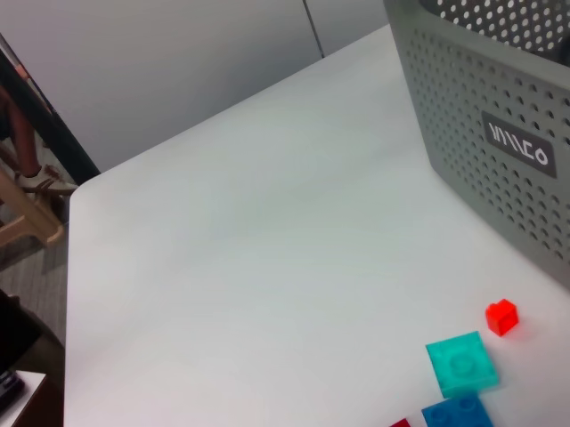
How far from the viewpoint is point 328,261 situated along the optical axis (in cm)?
42.5

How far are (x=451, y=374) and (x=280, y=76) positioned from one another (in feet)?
1.986

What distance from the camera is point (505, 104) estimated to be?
0.906ft

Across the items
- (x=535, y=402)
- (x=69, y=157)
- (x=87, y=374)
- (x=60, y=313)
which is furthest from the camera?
(x=60, y=313)

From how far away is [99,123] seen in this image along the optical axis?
82.1 cm

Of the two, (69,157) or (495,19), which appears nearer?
(495,19)

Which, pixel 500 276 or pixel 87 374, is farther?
pixel 87 374

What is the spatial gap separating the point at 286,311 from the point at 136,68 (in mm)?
519

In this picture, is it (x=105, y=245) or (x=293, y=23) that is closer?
(x=105, y=245)

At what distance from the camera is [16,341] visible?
26.39 inches

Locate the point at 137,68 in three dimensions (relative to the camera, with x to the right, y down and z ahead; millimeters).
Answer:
(-219, -213, 778)

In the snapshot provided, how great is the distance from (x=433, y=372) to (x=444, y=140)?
15.8 cm

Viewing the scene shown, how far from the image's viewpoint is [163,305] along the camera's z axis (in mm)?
459

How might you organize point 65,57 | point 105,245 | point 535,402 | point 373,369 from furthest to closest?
1. point 65,57
2. point 105,245
3. point 373,369
4. point 535,402

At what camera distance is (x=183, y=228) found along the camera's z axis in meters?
0.534

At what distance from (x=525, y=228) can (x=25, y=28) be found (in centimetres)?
68.1

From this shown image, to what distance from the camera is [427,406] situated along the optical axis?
30.8 cm

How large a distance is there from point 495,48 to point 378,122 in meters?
0.292

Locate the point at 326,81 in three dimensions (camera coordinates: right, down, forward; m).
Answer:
(0.043, -0.164, 0.655)

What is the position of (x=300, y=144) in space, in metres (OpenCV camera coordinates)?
(0.010, -0.076, 0.570)

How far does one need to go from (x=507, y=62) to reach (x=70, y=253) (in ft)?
1.598

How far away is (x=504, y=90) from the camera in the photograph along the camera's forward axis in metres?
0.270

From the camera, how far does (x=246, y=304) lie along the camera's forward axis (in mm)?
423
